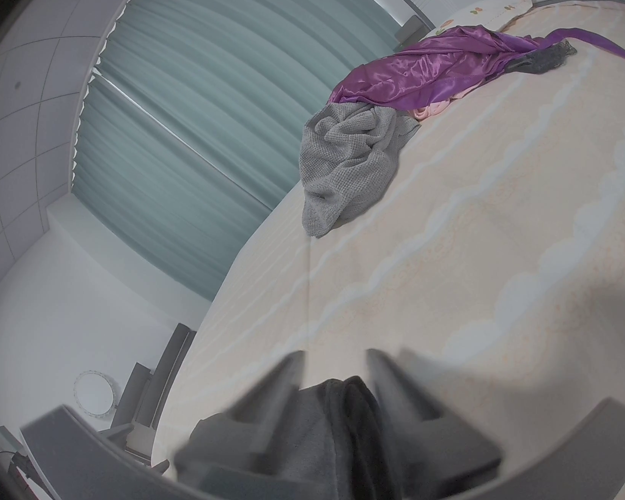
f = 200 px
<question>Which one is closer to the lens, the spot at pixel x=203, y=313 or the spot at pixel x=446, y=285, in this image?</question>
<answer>the spot at pixel x=446, y=285</answer>
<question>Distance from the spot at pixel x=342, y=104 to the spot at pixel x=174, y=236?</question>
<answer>2.23 metres</answer>
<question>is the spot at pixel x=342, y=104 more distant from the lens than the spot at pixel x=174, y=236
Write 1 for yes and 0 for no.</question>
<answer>0</answer>
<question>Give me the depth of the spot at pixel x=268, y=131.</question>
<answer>1.29 metres</answer>
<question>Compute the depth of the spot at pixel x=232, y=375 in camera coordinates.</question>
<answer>0.25 metres</answer>
